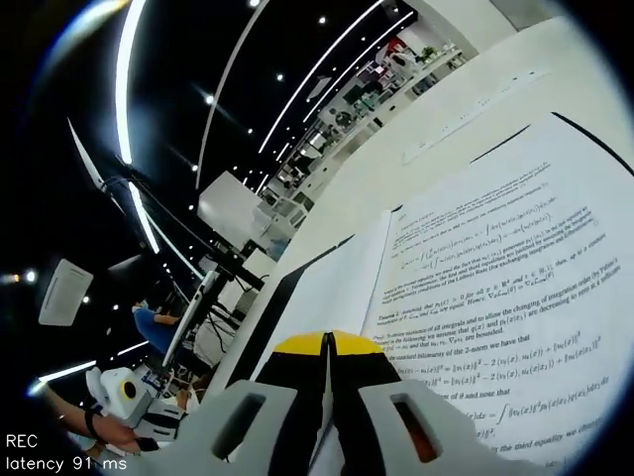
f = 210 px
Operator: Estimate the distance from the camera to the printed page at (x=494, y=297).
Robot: 7.1 cm
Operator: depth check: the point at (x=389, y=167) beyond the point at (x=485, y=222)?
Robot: Yep
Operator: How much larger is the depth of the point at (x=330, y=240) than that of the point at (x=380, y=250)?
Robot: 16.9 cm
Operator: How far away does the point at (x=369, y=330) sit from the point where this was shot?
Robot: 13.2 cm
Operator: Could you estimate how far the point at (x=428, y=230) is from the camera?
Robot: 14.5 cm
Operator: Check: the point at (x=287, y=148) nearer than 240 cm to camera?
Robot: Nope
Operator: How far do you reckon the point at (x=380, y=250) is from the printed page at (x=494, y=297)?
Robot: 12.4 cm
